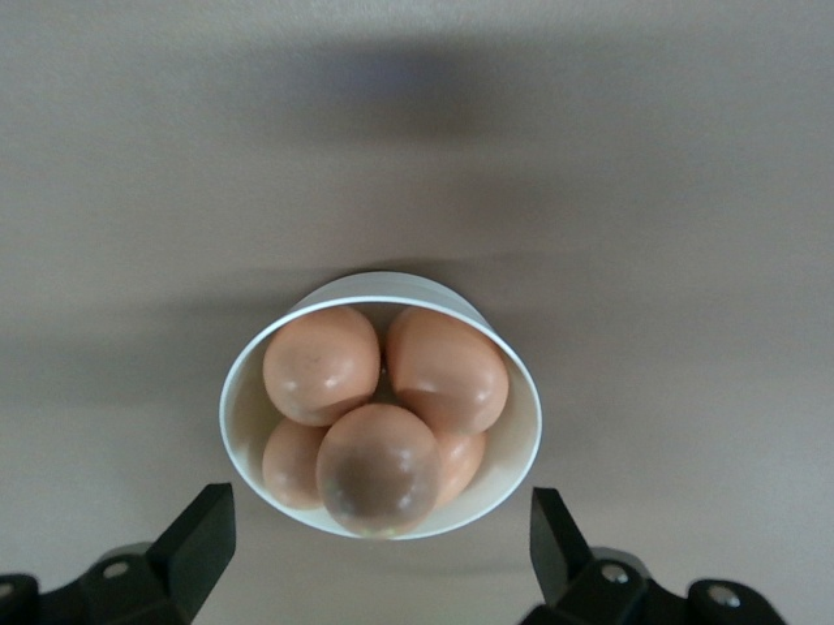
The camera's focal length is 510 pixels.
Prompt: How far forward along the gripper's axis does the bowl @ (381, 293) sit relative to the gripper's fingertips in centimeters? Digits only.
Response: 1.2

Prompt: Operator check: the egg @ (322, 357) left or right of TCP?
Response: left

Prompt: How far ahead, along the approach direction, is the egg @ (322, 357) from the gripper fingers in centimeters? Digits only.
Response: 1.2

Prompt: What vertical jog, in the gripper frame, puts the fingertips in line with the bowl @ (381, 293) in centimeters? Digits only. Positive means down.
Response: -6.6

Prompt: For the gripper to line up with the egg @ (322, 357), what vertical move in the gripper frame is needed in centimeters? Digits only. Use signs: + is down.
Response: -4.4

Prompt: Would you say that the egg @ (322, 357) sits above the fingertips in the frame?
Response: yes

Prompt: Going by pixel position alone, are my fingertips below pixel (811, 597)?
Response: no

